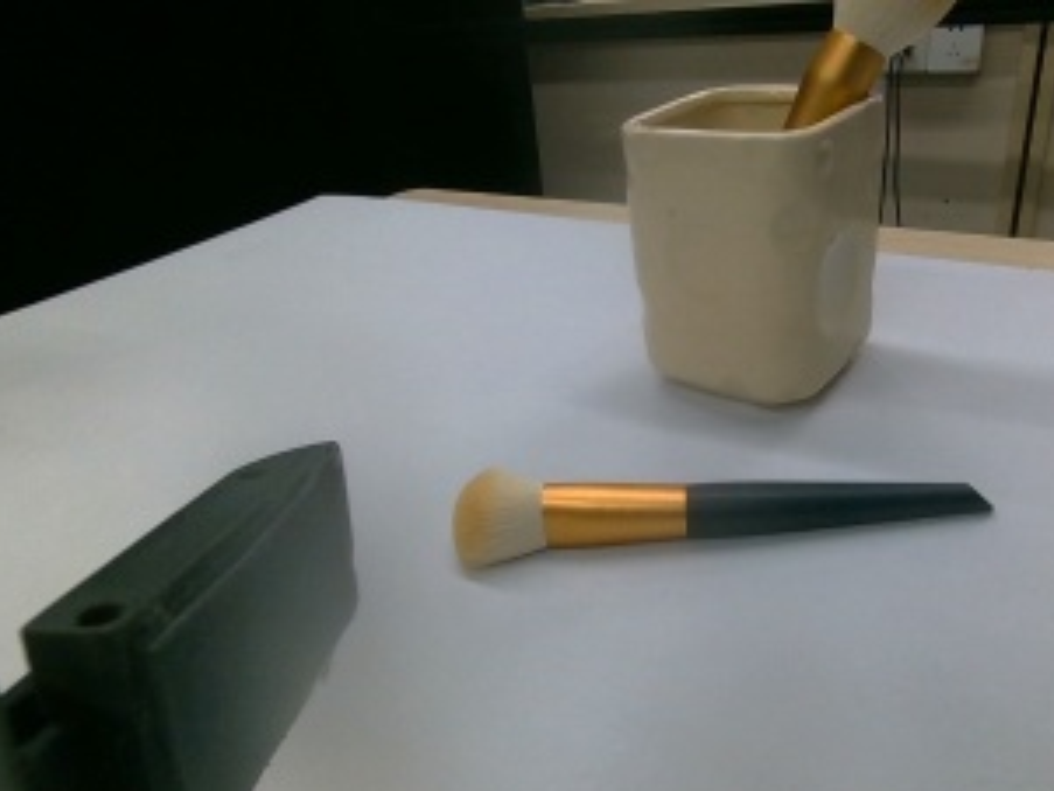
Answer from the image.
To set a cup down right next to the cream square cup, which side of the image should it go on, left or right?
right
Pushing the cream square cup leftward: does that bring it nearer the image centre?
yes
